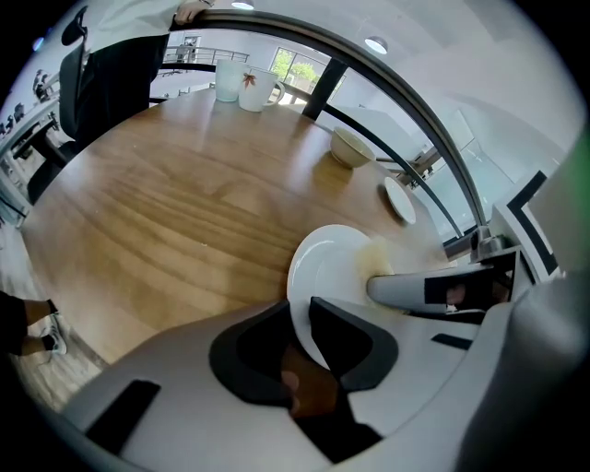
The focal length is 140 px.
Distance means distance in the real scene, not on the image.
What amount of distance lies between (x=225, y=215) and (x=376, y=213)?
0.823ft

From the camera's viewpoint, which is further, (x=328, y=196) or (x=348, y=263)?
(x=328, y=196)

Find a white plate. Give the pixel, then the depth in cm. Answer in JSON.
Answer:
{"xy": [325, 269], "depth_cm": 13.5}

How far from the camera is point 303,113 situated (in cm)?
41.0

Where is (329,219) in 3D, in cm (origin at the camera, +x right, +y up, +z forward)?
(4.3, 2.0, 17.7)

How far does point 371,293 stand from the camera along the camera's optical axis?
132 millimetres

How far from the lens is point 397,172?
1814 mm

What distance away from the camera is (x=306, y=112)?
40.5 cm

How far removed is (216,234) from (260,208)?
0.05 meters

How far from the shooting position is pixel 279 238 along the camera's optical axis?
0.14m

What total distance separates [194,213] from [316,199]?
144 mm

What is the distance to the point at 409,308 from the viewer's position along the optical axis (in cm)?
8.2

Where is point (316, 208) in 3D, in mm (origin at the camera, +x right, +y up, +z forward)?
(26, 34, 177)

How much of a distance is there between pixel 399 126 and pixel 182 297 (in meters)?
2.36

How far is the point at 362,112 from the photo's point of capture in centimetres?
122.8

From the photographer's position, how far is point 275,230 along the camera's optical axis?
0.449ft

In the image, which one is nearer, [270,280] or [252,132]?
[270,280]
